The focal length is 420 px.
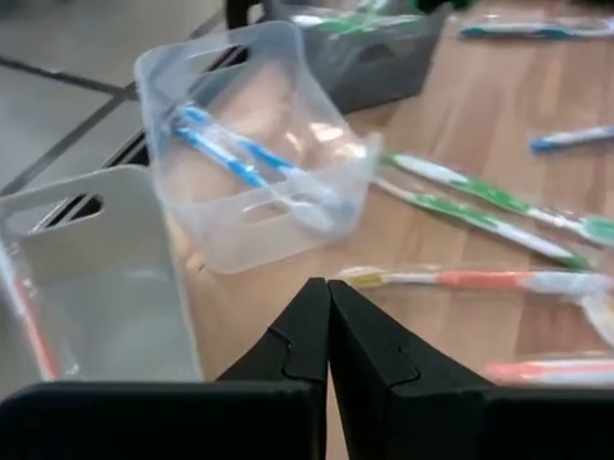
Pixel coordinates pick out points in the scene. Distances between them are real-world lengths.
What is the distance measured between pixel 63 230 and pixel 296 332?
0.246m

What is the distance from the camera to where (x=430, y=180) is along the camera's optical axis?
0.343m

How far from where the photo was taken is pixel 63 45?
2361 mm

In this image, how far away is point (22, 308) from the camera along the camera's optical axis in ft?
0.714

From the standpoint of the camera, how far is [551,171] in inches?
13.54

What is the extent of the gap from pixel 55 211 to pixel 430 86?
1.186 feet

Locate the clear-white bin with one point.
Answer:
[58, 274]

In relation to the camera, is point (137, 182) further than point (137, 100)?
No

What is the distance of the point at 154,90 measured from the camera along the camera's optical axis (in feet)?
1.119

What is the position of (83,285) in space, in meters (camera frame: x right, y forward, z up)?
(-0.160, 0.288, -0.040)

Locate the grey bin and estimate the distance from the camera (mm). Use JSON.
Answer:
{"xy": [370, 58], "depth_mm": 374}

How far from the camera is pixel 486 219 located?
0.310 meters

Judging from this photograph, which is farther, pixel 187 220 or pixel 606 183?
pixel 606 183

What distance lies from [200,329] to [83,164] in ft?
5.499

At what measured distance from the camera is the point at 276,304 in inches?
11.02

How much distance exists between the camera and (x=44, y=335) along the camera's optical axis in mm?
219

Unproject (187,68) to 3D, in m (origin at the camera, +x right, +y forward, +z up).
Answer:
(-0.106, 0.361, 0.143)

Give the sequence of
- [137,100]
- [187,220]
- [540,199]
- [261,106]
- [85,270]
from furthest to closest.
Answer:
[137,100] → [261,106] → [540,199] → [85,270] → [187,220]

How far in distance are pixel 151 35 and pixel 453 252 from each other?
8.483 ft
